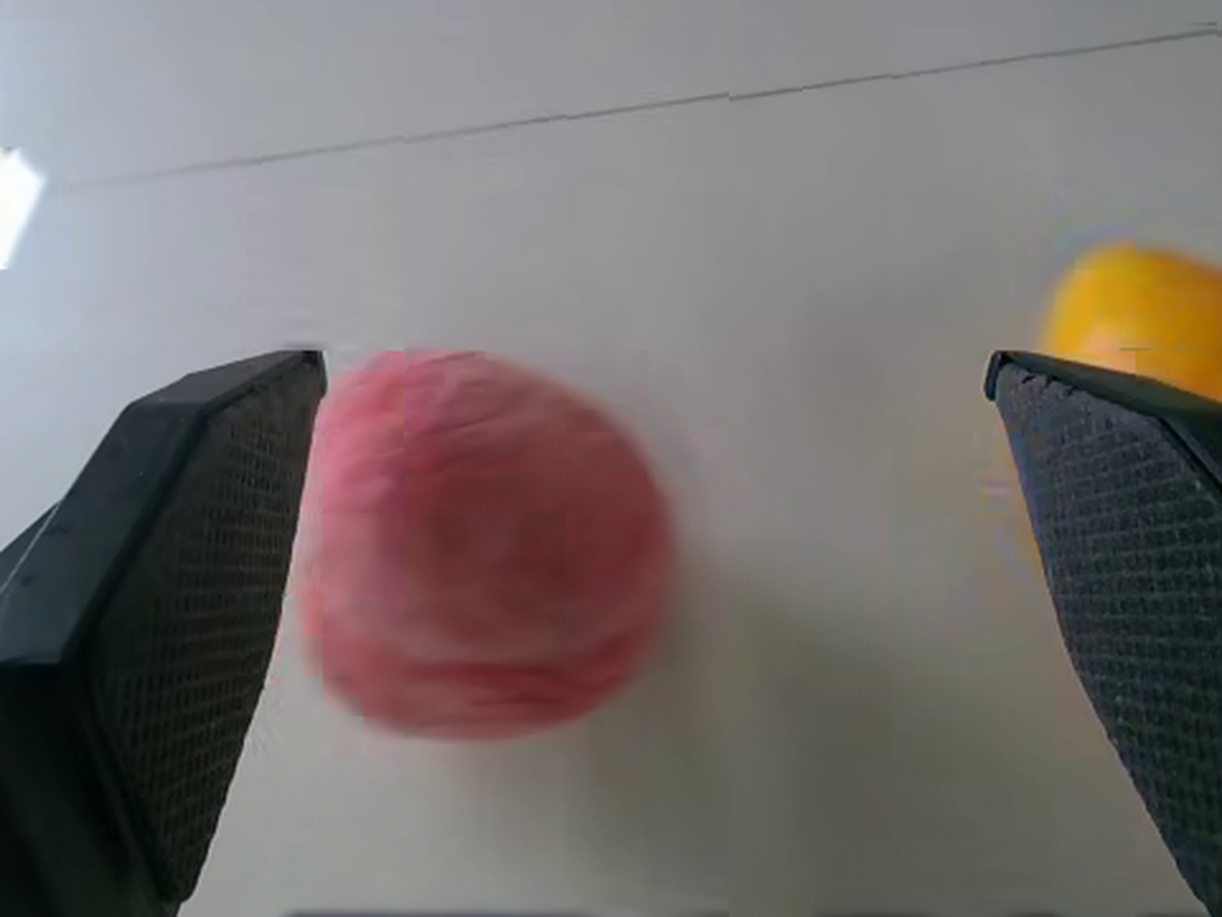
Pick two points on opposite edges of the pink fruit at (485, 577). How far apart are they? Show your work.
Physical span ≈ 5.8 cm
Edges: (477, 738), (498, 358)
Span in the image = √((498 - 477)² + (738 - 358)²) = 381 px
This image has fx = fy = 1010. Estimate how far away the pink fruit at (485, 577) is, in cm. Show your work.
Distance from the camera = focal length × physical span / span in the image = 1010 × 5.8 / 381 = 15.4 cm
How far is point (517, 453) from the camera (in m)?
0.149
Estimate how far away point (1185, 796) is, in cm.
7.1
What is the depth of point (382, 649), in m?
0.142
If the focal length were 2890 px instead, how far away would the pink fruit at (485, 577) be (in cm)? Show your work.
Distance from the camera = focal length × physical span / span in the image = 2890 × 5.8 / 381 = 44.0 cm
